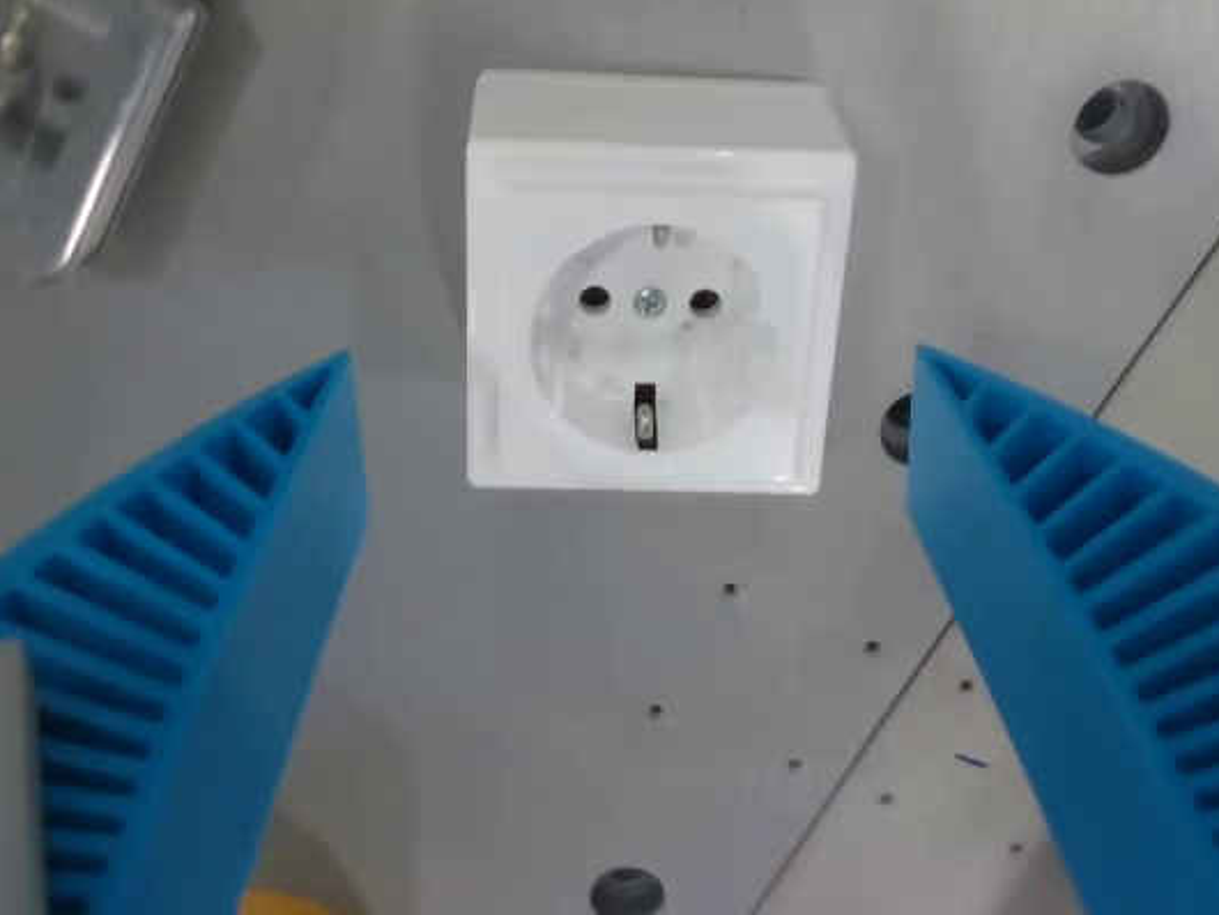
Query: How wide is the white socket from the gripper's point of view?
A: 0.125 m
B: 0.060 m
Result: B
